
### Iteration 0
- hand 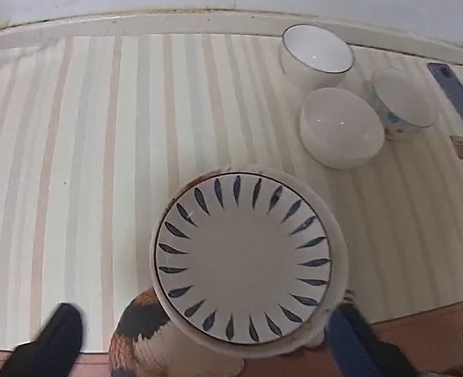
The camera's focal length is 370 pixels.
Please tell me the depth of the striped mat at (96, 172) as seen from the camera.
42.2 cm.


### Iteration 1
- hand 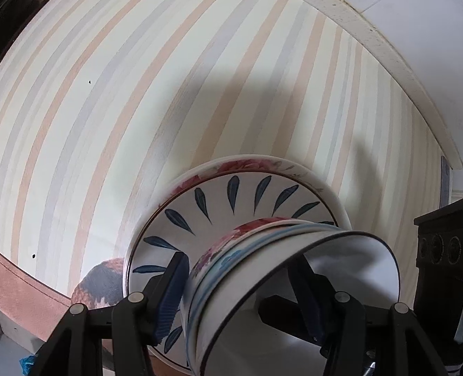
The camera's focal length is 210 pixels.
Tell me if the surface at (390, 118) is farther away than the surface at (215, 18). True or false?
True.

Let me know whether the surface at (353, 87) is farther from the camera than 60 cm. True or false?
False.

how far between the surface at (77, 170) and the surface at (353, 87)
33.2 cm.

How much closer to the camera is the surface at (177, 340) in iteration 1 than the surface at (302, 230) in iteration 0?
24.7 cm.

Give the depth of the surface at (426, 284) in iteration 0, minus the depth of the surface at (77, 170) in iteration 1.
27.4 cm.

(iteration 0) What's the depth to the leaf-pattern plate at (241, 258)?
37.9 cm.

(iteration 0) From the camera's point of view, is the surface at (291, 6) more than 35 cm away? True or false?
True.

